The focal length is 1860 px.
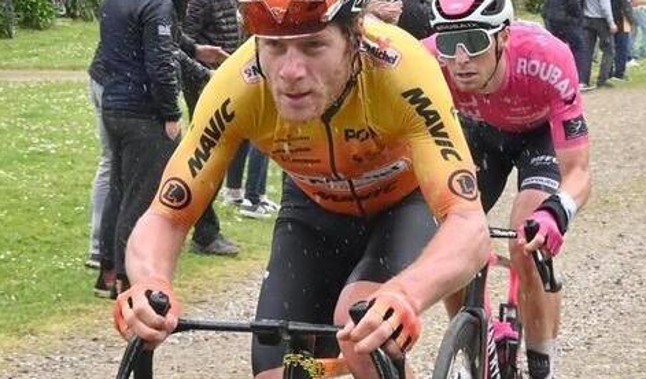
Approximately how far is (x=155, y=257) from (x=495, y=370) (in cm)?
216

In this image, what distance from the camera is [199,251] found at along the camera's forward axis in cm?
1302

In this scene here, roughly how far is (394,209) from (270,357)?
703mm

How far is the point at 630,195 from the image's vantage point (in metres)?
16.5

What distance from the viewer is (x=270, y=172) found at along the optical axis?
1694cm

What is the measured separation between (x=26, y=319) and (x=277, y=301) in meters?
6.15

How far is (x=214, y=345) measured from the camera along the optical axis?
1033 centimetres

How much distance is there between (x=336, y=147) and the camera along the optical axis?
4.99 meters

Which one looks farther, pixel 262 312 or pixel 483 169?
pixel 483 169

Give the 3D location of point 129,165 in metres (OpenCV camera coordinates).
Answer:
(-1.17, -0.14, 11.29)

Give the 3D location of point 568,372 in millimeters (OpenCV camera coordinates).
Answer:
(1264, 943, 9550)

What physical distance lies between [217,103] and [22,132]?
14.4m

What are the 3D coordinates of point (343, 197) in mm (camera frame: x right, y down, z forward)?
(57, 21, 5185)

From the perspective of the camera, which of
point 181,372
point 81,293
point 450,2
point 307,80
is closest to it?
point 307,80

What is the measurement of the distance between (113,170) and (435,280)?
7352mm

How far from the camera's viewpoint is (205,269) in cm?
1245

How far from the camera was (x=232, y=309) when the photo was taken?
1126 cm

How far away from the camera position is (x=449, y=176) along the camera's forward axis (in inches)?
190

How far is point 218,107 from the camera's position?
4846 millimetres

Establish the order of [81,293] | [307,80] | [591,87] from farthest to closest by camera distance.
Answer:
1. [591,87]
2. [81,293]
3. [307,80]

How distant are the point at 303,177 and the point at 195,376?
14.7ft

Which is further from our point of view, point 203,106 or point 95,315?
point 95,315

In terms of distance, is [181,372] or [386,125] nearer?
[386,125]
